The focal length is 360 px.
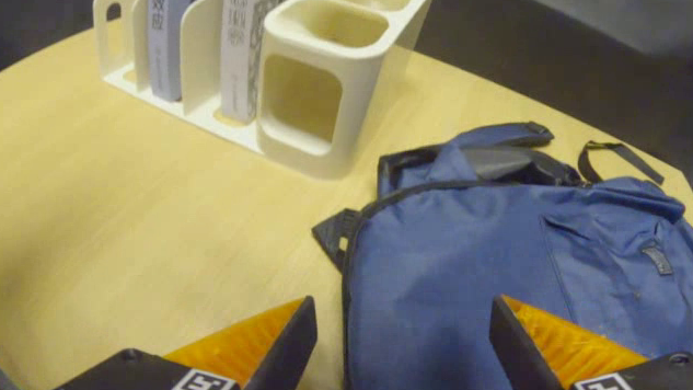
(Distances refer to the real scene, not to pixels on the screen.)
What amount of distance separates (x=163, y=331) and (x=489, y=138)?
1.440ft

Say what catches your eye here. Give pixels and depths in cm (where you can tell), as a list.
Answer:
- blue schoolbag [521, 286]: 25.0 cm
- wooden table [89, 209]
- cream bookshelf [319, 67]: 28.4 cm

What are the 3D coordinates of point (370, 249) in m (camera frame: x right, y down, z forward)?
(0.018, 0.048, 0.278)

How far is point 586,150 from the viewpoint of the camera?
48.1 cm

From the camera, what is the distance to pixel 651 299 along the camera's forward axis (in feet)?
0.762

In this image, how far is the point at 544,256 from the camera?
0.271 m

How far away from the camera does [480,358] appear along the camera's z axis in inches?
8.13

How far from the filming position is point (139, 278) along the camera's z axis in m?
0.274

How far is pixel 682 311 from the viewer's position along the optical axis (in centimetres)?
21.7

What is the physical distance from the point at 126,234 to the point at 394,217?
0.257 m

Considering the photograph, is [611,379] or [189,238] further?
[189,238]

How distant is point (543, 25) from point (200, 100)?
0.564 metres

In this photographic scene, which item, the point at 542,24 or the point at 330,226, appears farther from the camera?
the point at 542,24

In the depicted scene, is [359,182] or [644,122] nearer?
[359,182]

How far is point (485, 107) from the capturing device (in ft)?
1.795

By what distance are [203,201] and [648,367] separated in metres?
0.360

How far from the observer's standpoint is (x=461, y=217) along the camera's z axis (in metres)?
0.299

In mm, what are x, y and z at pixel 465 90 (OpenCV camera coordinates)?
(206, -209, 582)
